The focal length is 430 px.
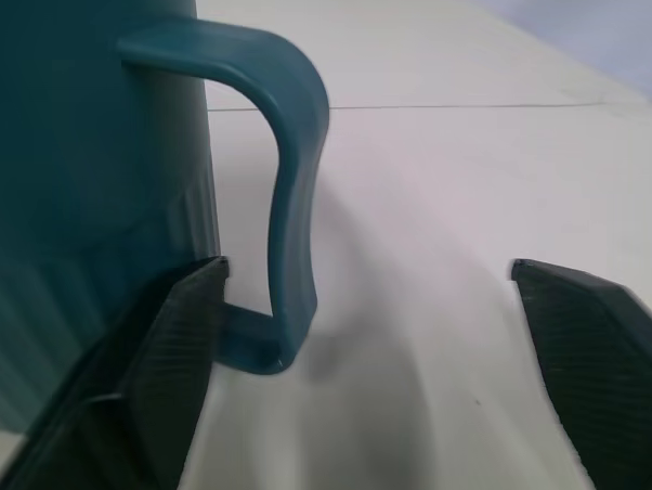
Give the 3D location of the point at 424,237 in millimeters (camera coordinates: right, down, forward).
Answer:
(37, -3, 163)

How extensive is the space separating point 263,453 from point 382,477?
29 mm

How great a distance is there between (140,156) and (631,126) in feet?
1.04

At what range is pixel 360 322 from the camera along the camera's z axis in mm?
132

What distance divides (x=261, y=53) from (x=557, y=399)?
0.08m

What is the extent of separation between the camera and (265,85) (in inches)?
2.44

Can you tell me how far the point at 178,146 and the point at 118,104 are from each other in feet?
0.04

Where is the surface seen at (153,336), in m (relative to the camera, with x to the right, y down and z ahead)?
(-0.026, 0.014, 0.063)

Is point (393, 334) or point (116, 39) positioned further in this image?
point (393, 334)

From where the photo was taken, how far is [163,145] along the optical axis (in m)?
0.07

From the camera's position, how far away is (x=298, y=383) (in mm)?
114

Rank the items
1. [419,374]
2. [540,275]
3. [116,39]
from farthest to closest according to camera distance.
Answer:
1. [419,374]
2. [540,275]
3. [116,39]

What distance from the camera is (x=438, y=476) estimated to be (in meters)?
0.10

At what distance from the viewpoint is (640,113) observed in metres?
0.30

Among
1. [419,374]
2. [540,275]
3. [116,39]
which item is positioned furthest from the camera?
[419,374]

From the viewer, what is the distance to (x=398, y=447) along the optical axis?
106 millimetres

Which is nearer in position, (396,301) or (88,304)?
(88,304)

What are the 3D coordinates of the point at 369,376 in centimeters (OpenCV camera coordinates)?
(1.2, 3.7, 11.9)

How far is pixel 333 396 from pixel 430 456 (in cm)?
2.8

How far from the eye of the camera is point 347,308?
13.5 centimetres

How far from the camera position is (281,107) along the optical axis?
6.3 centimetres

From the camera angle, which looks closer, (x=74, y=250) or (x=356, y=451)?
(x=74, y=250)

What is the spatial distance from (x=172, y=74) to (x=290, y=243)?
0.113 feet
